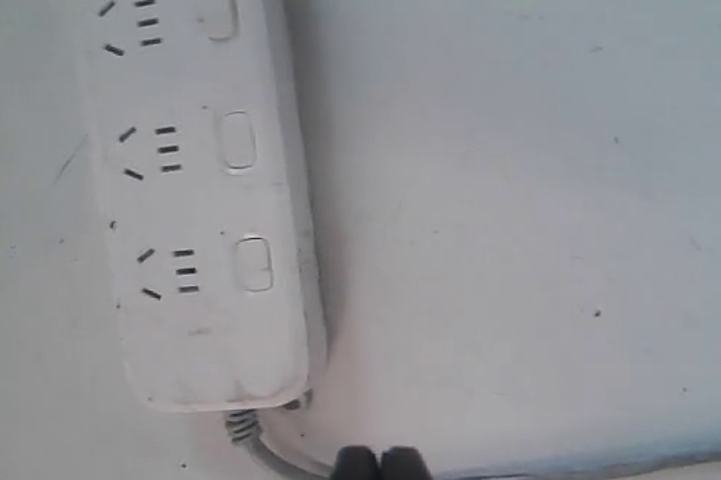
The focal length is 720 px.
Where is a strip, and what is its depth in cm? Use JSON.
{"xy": [203, 209], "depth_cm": 24.1}
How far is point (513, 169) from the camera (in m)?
0.243
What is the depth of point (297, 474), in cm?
27.1
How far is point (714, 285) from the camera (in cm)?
23.1
